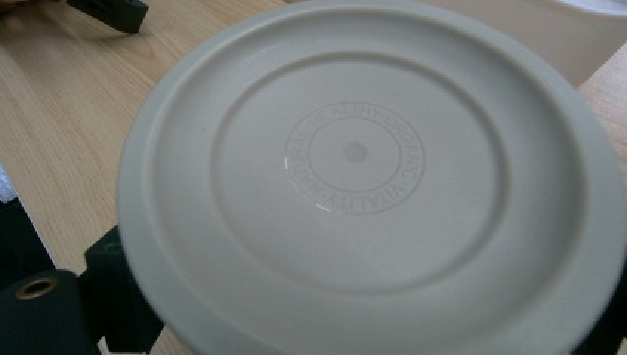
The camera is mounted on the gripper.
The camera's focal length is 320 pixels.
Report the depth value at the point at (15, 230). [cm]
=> 14.3
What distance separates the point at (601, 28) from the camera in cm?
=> 12.5
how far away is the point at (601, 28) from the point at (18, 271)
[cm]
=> 25.5
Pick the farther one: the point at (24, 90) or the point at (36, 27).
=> point at (36, 27)
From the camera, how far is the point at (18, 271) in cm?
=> 13.3
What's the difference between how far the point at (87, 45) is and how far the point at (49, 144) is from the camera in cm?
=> 4.6
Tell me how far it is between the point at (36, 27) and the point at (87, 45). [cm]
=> 5.2
